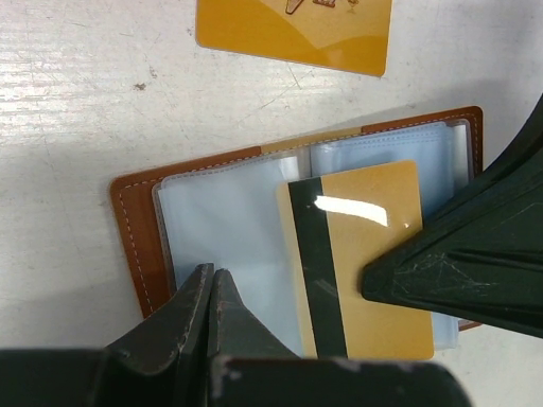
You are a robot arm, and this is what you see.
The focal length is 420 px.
What's the depth to the gold card seen at (325, 18)? (Unit: millimetres)
The gold card seen at (325, 18) appears at a camera distance of 161 millimetres.
My fingers vs the gold card seen at (325, 18): how far apart, left to right? (Unit: millimetres)
The off-center distance of the gold card seen at (325, 18) from the gripper centerline is 42 millimetres right.
Can you see if the brown folding card holder seen at (130, 190) is left of the fingertips?
yes
What distance separates the brown folding card holder seen at (130, 190) from the camera? (Unit: millimetres)
The depth of the brown folding card holder seen at (130, 190) is 141 millimetres.
